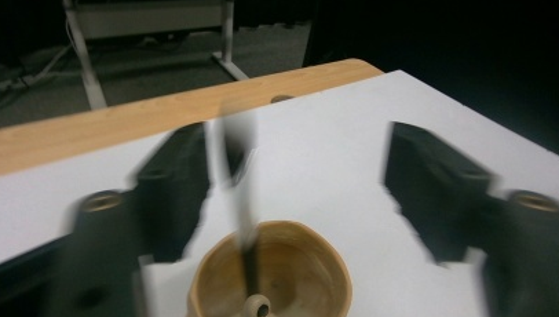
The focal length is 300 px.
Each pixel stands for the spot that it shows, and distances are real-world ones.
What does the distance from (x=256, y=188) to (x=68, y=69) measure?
177.6 centimetres

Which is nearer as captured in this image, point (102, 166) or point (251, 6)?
point (102, 166)

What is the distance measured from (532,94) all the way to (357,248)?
72.4 cm

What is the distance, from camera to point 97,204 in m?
0.073

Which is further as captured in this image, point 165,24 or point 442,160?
point 165,24

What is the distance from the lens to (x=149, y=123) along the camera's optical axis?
0.360m

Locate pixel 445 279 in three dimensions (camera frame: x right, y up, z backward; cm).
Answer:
(13.6, -9.9, -24.6)

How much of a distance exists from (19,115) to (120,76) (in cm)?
47.9

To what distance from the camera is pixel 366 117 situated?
412mm

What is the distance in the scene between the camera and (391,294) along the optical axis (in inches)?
9.04

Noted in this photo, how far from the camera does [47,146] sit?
0.307 metres

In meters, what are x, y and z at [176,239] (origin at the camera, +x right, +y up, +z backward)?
(-0.028, -0.022, -0.080)

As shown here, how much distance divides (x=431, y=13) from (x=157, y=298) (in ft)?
3.332

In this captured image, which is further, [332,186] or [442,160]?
[332,186]

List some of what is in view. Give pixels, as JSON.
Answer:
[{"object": "thin dark stick", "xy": [243, 197]}]

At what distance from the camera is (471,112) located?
0.464 meters

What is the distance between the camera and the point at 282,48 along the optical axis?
2.123 meters

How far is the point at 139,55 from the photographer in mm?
1778
